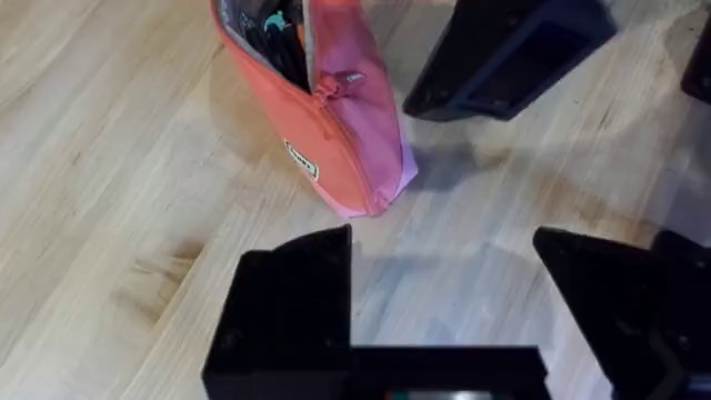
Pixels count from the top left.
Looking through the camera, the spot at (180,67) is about 377 millimeters away.
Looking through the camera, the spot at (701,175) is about 335 millimeters away.
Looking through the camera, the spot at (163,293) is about 331 millimeters away.
